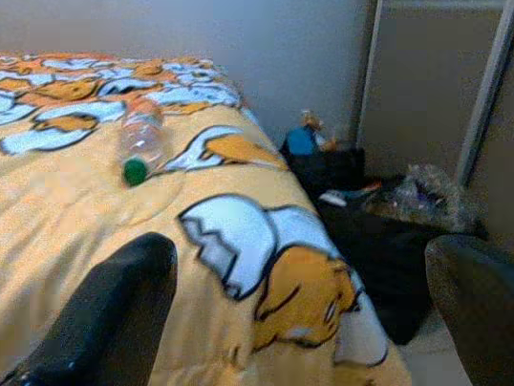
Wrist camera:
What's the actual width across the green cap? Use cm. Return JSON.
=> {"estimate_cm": 2.6}
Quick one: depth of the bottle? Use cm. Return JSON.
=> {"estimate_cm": 49.4}
